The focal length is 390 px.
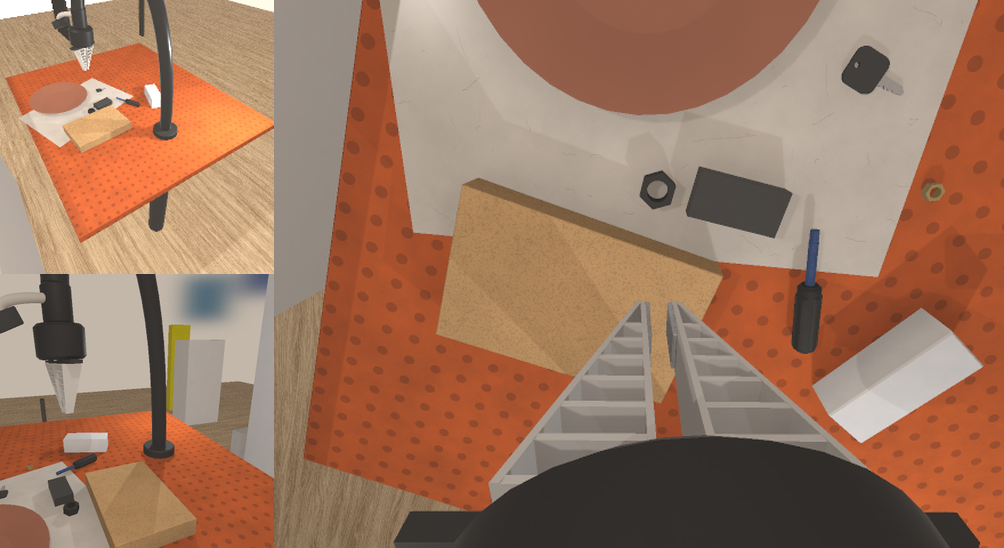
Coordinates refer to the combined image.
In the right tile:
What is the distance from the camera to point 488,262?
317 mm

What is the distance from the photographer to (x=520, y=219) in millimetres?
302

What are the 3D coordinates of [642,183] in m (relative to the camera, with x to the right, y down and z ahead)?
(0.002, -0.073, 0.319)

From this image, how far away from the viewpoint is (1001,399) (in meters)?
0.392

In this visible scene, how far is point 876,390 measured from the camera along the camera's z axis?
341 millimetres

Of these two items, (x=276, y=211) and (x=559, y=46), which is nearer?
(x=559, y=46)

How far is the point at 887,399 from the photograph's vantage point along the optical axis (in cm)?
34.5

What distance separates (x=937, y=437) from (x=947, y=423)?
1.8 centimetres

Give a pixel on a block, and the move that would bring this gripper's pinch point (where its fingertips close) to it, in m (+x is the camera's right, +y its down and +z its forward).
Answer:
[738,202], offset (0.069, -0.071, 0.157)

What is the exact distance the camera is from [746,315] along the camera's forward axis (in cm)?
36.5

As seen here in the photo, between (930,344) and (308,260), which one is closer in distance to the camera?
(930,344)

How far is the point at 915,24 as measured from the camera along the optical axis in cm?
27.0

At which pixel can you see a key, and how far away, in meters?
(870, 72), 0.280 meters

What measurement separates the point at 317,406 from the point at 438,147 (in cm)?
32.9

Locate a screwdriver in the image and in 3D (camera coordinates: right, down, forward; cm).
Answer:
[808, 302], at (14.4, 2.5, 33.4)

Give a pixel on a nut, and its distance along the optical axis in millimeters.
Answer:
[663, 200], 311 millimeters

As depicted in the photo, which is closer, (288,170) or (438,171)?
(438,171)

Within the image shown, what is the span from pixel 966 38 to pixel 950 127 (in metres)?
0.058

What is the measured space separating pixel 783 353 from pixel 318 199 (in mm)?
705

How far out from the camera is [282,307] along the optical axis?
2.071 feet

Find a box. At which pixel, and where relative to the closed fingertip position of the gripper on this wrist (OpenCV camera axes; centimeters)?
(559,282), offset (-7.2, -0.9, 17.5)

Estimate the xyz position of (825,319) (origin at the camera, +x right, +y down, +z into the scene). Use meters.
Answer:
(0.172, 0.042, 0.363)
